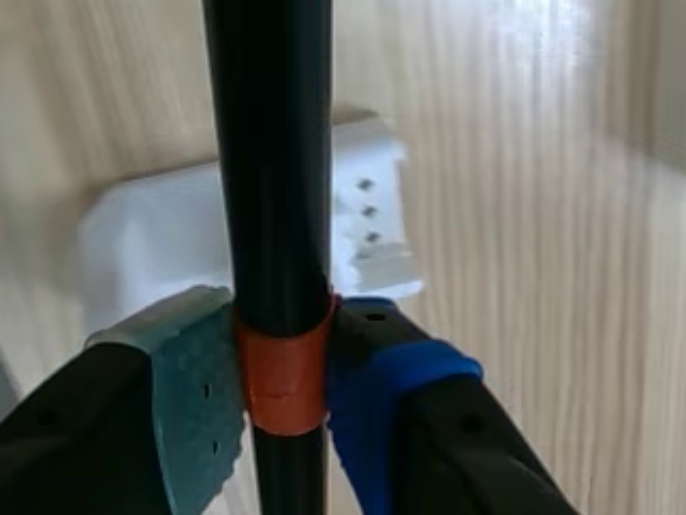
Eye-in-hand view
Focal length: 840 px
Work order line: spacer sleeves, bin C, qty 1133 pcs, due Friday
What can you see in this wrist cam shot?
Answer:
A black rod with an orange band, two gripper fingers with teal and blue parts, and a white plastic piece with three small holes on a wood-grain surface.
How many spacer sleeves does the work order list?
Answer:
1133 pcs
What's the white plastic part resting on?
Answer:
It's on the light wood-grain surface.
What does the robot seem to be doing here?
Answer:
It seems to be gripping a rod, or about to, above a white plastic part.
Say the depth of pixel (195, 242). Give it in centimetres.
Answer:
Around 21 centimeters.
